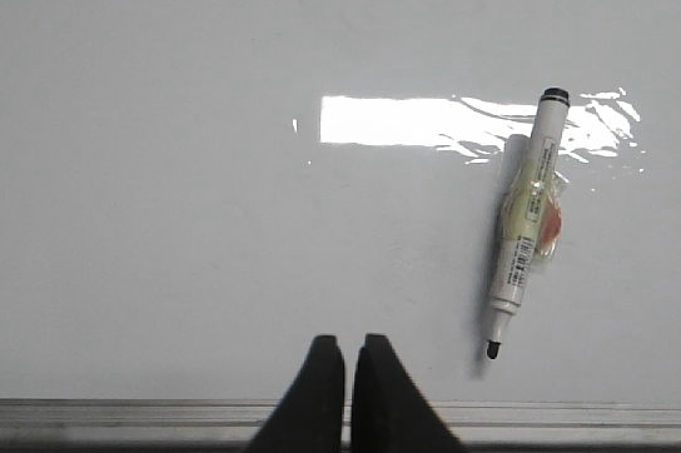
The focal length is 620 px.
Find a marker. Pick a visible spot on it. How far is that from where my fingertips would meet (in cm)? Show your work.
Where the fingertips would meet: at (350, 379), depth ≈ 11.6 cm
Marker: at (525, 207), depth ≈ 29.2 cm
Ahead = object depth - fingertip depth = 29.2 - 11.6 = 17.6 cm
Right of the fingertips ≈ 8.2 cm
Down from the fingertips ≈ -3.1 cm
Total distance = sqrt(ahead^2 + right^2 + down^2) = sqrt(17.6^2 + 8.2^2 + (-3.1)^2) = 19.7 cm
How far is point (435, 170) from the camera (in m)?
0.320
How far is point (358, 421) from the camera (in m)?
0.100
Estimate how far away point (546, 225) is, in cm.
29.9
